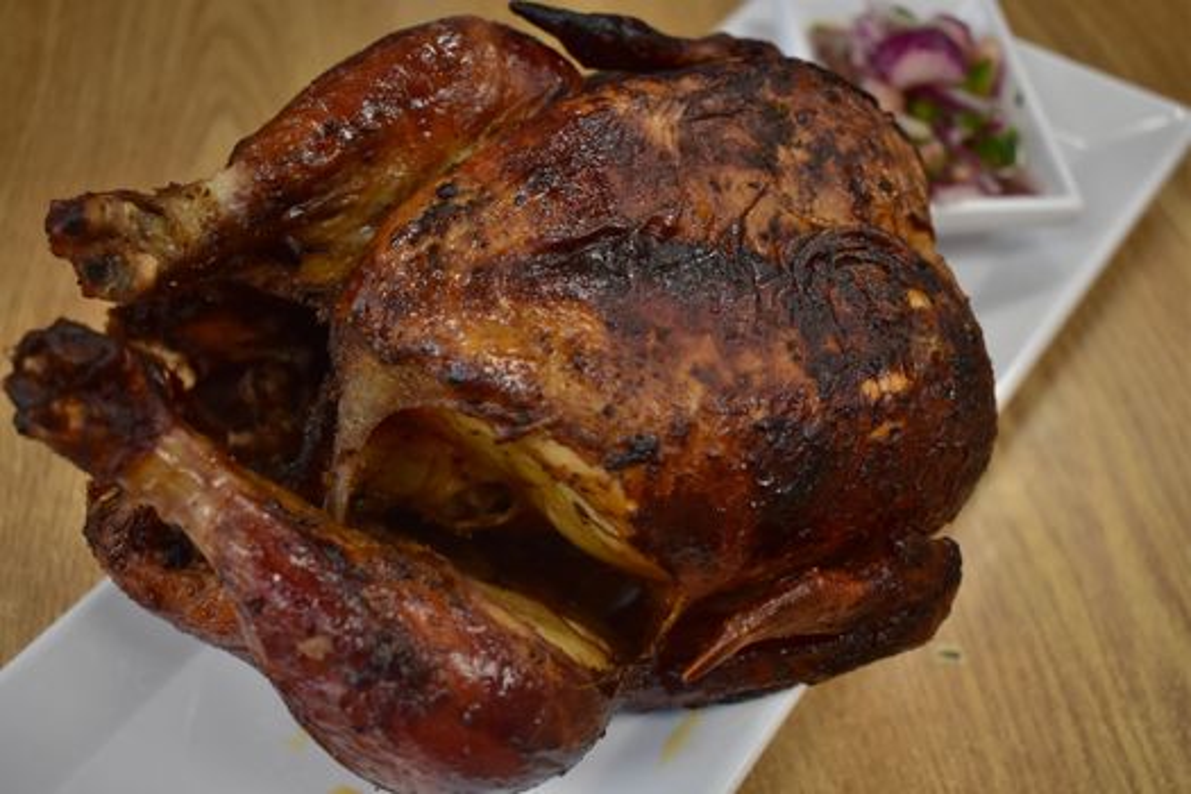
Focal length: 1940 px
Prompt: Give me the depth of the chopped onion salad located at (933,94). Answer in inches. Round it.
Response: The camera is 19 in from the chopped onion salad located at (933,94).

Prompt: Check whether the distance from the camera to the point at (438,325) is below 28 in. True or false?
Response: true

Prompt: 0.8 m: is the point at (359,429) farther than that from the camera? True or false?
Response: false

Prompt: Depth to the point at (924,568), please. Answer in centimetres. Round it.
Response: 36 cm.

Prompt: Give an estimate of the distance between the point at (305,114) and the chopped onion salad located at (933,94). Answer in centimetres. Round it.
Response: 19 cm or so.

